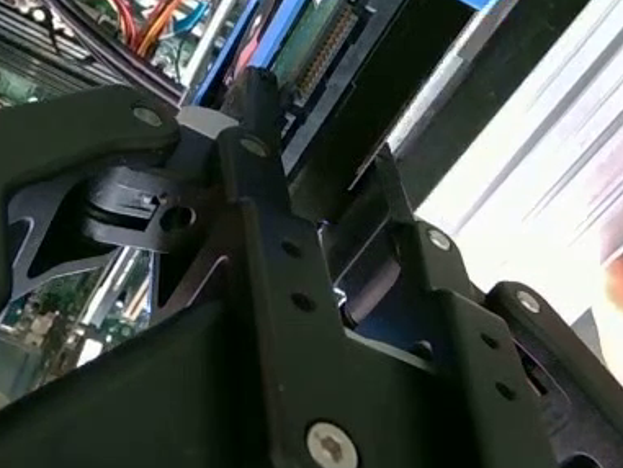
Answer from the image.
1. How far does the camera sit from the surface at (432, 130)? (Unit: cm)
24.2 cm
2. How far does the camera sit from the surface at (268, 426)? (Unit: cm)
6.6 cm
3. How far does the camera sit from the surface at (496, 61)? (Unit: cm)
22.7 cm
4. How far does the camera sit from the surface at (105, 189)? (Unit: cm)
10.5 cm
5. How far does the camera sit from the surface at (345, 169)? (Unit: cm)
14.6 cm
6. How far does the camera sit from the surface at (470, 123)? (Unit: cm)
24.1 cm
